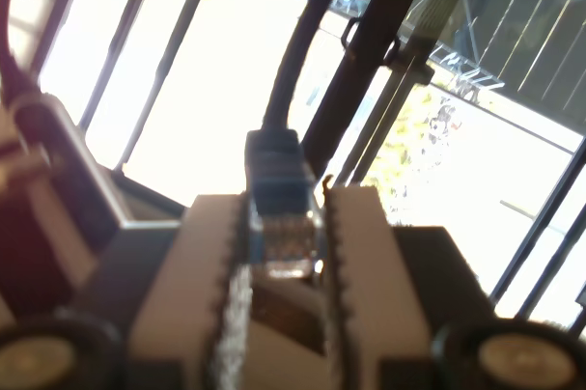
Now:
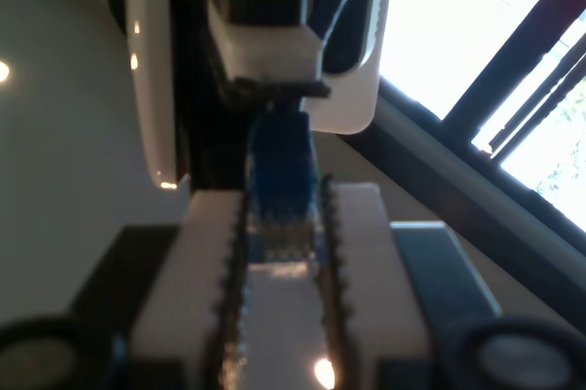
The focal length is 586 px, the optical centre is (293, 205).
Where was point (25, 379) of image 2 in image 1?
on the gripper
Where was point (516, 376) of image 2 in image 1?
on the gripper
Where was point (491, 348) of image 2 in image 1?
on the gripper
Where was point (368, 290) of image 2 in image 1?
moved
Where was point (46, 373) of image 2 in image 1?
on the gripper
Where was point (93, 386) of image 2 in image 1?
on the gripper
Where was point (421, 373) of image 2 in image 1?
on the gripper
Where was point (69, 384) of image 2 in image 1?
on the gripper
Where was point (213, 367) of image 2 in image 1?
on the gripper
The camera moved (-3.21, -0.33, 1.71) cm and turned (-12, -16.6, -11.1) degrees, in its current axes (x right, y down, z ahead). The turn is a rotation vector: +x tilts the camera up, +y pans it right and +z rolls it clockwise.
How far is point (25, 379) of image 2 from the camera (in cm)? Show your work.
Same point in image 1: it moves with the camera, so can't triangulate
Depth by eye ≈ 6.7 cm
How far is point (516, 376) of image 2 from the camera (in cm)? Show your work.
Same point in image 1: it moves with the camera, so can't triangulate
Depth by eye ≈ 6.8 cm
